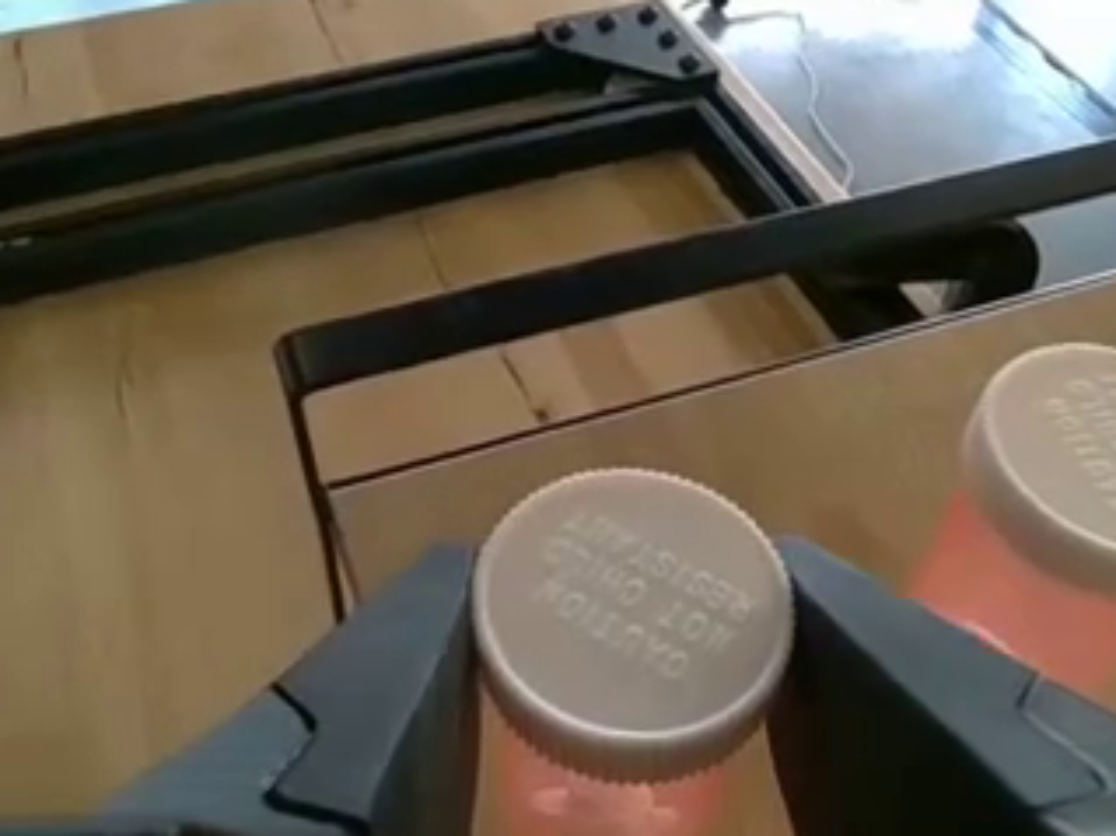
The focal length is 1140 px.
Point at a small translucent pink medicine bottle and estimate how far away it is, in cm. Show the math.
Pixel: (631, 585)
Edge pixels: (498, 710), (764, 710)
Apparent span = 764 - 498 = 266 px
Real span ~ 2.1 cm
Distance from the camera = focal length * real span / apparent span = 1140 * 2.1 / 266 = 9.0 cm
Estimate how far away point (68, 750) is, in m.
0.30
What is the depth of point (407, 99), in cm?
47.5
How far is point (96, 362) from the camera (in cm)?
39.2
